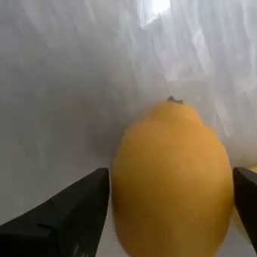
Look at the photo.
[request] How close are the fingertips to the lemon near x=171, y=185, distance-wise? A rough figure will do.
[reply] About 1 inch
